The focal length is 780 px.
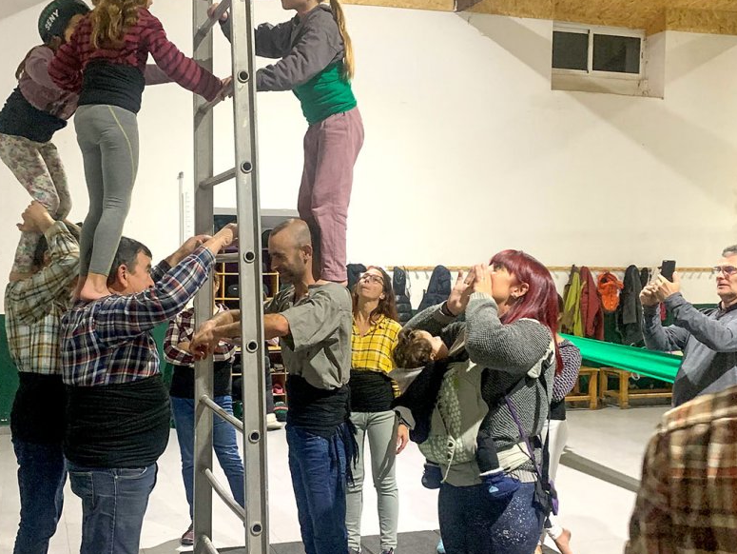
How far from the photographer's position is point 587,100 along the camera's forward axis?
8389 millimetres

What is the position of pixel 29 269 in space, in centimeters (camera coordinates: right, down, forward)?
(-120, -3, 268)

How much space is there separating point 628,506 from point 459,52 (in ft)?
15.8

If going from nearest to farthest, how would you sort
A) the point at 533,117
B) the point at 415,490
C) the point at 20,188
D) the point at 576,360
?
1. the point at 576,360
2. the point at 415,490
3. the point at 20,188
4. the point at 533,117

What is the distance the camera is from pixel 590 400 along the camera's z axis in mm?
8115

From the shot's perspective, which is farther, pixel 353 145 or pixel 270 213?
pixel 270 213

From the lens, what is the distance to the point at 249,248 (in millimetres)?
2016

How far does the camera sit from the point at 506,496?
2.10m

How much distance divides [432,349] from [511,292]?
281mm

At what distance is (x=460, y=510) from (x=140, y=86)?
150cm

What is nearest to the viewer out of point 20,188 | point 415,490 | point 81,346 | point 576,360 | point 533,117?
point 81,346

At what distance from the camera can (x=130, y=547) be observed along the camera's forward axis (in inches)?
85.8

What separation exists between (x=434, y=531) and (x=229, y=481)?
48.7 inches

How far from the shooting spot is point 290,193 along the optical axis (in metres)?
7.22

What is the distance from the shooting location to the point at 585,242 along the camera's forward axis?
8.39 m

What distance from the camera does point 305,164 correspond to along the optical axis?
8.13 feet

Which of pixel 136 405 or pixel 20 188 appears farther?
pixel 20 188

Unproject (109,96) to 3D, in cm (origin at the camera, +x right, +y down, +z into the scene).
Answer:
(-72, -50, 214)

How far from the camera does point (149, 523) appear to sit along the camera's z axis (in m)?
4.27

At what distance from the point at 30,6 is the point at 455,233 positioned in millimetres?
4376

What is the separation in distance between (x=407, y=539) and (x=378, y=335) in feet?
3.97

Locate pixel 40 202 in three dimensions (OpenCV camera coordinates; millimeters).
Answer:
(-1132, -259, 2617)
